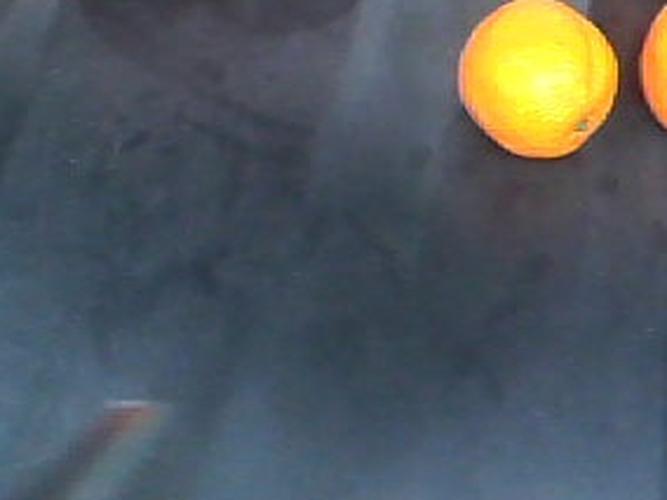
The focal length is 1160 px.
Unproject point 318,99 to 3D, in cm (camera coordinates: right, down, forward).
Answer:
(-0.7, -7.6, 58.7)

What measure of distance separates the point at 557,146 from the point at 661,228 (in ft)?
0.212

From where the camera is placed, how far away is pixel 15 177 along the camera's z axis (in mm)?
571

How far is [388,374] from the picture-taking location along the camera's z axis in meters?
0.512

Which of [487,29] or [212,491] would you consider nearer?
[212,491]

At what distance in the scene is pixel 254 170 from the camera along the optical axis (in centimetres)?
56.8

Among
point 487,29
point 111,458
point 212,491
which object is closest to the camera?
point 111,458

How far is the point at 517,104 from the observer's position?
0.519m

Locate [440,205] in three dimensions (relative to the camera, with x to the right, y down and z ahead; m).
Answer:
(0.051, -0.021, 0.554)

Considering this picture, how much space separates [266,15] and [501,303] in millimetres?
207

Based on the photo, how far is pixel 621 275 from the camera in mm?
530

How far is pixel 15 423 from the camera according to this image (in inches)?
20.03

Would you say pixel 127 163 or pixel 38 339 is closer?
pixel 38 339

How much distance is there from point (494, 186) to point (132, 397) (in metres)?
0.191

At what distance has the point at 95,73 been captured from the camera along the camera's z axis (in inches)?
23.67

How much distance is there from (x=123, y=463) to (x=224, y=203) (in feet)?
1.502

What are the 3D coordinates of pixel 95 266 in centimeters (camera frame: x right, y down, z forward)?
(-10.6, 0.7, 54.5)

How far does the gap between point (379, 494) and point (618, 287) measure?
145 millimetres

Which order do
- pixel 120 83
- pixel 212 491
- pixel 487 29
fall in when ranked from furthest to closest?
1. pixel 120 83
2. pixel 487 29
3. pixel 212 491

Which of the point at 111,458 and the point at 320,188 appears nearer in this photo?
the point at 111,458

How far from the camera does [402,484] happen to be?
0.488 m

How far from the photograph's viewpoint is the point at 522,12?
1.731 ft
